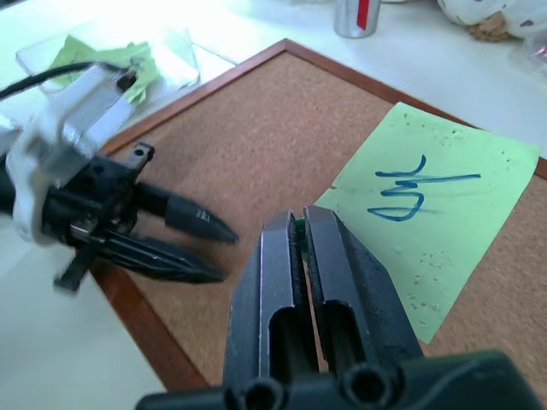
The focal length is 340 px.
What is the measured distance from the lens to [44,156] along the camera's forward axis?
15.3cm

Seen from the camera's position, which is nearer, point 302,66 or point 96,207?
point 96,207

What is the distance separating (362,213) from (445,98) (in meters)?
0.179

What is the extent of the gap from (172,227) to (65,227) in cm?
6.5

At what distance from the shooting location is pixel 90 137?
144 mm

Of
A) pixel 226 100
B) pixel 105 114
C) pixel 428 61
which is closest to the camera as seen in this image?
pixel 105 114

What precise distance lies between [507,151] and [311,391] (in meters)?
0.311

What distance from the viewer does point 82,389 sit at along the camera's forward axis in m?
0.193

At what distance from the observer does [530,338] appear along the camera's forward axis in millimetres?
195

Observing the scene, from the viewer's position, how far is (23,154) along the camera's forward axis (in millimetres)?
153

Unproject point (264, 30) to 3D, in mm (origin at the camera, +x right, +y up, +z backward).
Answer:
(-6, 221, -424)

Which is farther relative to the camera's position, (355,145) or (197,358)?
(355,145)

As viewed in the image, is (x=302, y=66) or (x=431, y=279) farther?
(x=302, y=66)

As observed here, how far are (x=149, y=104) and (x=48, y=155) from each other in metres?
0.199

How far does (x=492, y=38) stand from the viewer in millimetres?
338

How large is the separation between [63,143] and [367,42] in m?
0.366

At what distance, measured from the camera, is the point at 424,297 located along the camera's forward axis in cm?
21.0

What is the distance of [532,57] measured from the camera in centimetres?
33.0

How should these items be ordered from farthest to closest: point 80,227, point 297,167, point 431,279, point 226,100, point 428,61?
point 428,61
point 226,100
point 297,167
point 431,279
point 80,227

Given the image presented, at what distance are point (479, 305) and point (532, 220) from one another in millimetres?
87

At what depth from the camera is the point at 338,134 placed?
297mm

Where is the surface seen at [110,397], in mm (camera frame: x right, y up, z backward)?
(-91, -110, -190)

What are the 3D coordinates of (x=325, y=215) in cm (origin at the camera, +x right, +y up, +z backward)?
(1.4, -0.3, -8.5)
